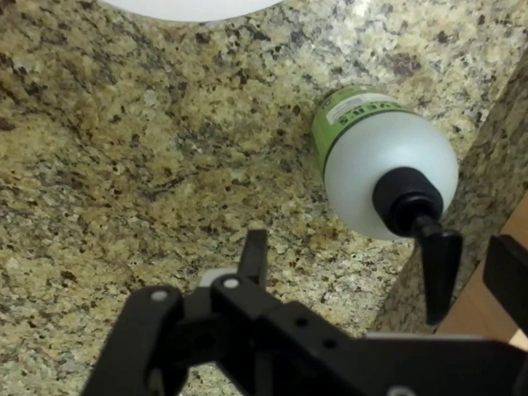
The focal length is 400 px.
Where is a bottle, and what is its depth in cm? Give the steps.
Location: (387, 161)
Edges: (357, 231), (453, 151)
Size in pixels = √((453 - 357)² + (231 - 151)²) = 125 px
Actual size ≈ 5.9 cm
Depth = focal length · actual size / size in pixels = 400 · 5.9 / 125 = 18.9 cm
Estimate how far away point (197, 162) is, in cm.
30.9
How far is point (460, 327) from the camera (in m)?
0.261
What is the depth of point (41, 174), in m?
0.308
